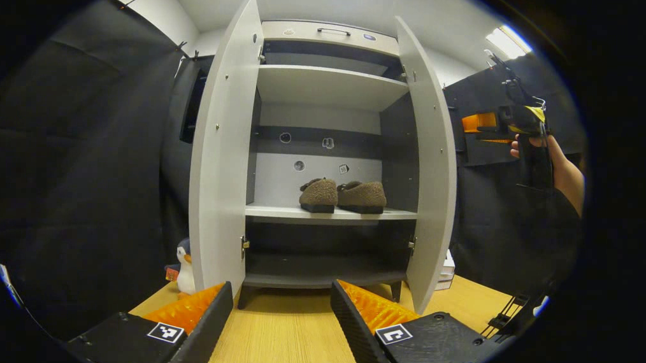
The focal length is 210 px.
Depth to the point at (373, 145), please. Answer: 30.7in
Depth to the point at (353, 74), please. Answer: 20.4in
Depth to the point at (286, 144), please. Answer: 28.7in
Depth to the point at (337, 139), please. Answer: 29.8in
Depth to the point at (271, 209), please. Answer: 18.6in
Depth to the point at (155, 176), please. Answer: 25.3in
